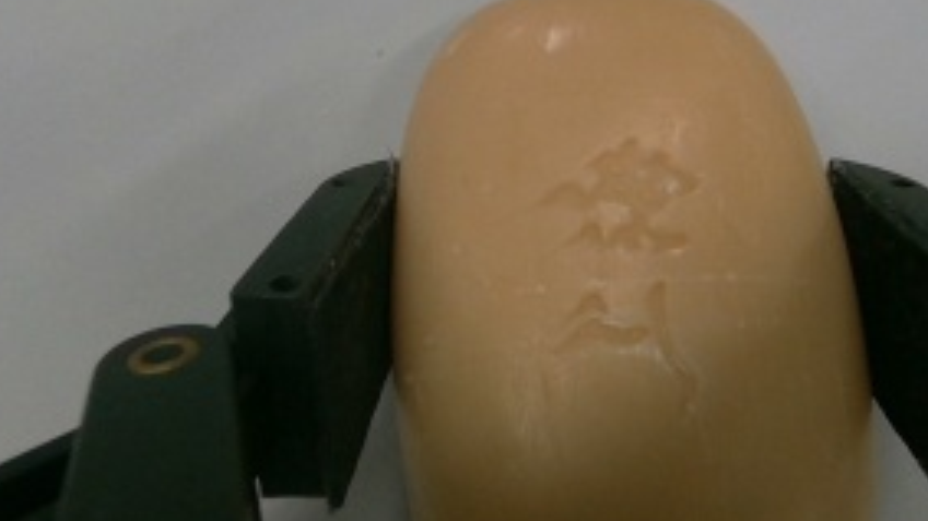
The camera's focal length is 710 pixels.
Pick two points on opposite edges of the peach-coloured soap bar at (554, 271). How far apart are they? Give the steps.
True size ~ 5.2 cm
Edge pixels: (395, 271), (847, 271)
Size in pixels = 847 - 395 = 452 px
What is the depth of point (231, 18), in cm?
12.2
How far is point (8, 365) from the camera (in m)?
0.102
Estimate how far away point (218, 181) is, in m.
0.112
